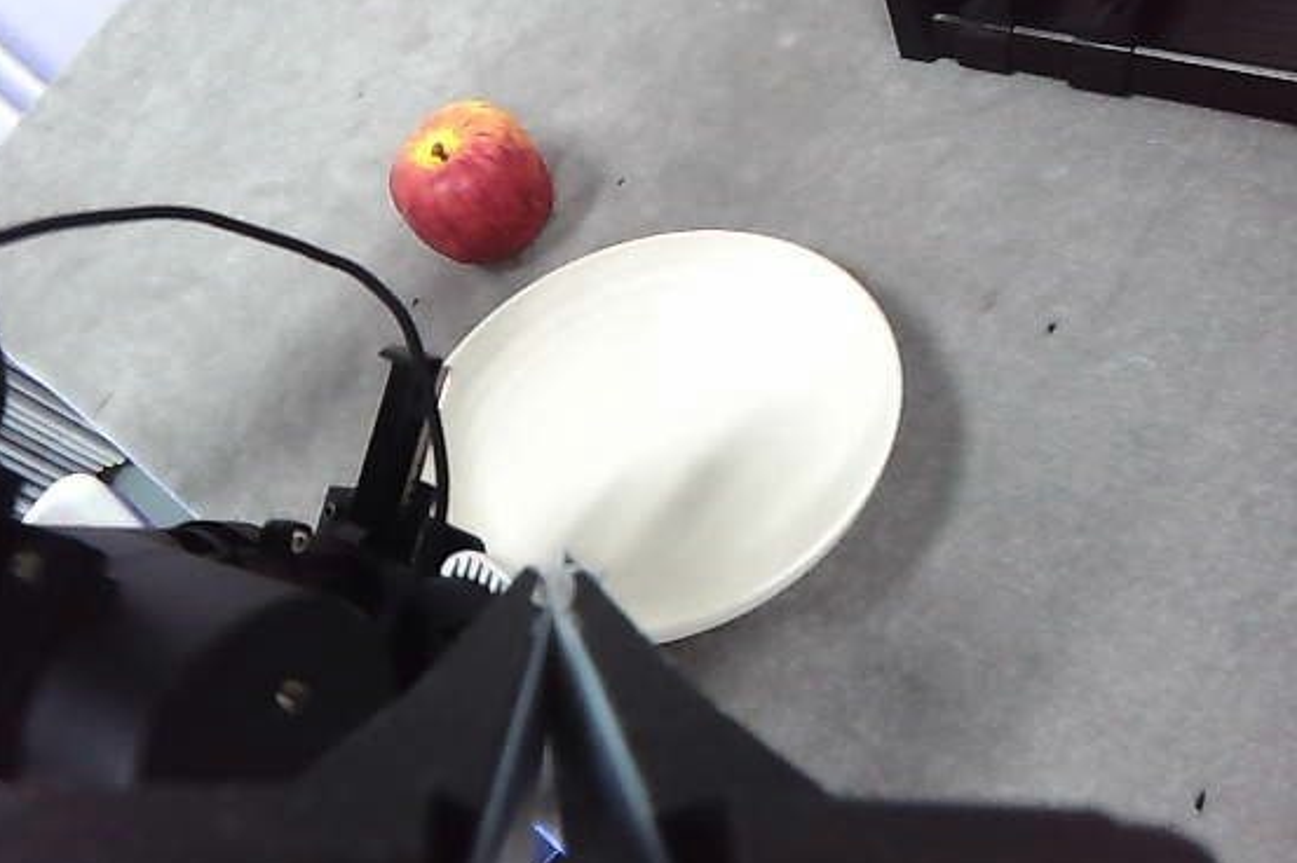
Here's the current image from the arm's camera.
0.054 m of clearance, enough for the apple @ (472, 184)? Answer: No.
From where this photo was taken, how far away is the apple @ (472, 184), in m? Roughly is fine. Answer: 0.48 m.
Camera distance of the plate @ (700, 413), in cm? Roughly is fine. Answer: 44 cm.
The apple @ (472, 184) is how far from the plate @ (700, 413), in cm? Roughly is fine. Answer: 15 cm.
